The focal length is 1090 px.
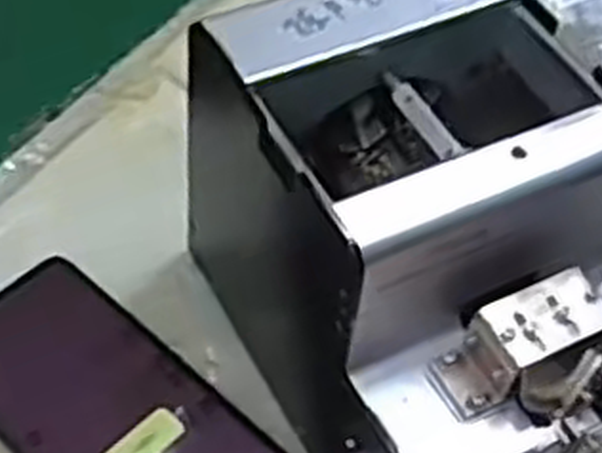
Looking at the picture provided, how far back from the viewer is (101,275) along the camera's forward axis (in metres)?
0.48

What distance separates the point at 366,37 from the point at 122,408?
0.17 m

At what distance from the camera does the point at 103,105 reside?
1.843ft

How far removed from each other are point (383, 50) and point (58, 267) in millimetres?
171

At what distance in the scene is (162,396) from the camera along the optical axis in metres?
0.44

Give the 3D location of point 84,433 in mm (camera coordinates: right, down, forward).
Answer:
(-85, 81, 425)

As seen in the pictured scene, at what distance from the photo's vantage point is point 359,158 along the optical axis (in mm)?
445

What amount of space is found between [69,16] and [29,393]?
655 millimetres

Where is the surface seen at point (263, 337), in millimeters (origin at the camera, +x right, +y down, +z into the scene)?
(-16, 48, 465)

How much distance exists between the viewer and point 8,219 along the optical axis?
1.662ft

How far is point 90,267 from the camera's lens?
1.589ft

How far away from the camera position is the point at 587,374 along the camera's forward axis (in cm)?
38.5

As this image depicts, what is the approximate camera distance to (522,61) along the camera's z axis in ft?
1.40

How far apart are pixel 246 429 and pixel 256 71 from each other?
14.8 centimetres

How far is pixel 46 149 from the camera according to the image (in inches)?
21.37

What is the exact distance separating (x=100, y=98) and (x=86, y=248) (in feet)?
0.35

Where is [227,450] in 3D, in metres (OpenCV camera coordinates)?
(-0.029, 0.089, 0.432)
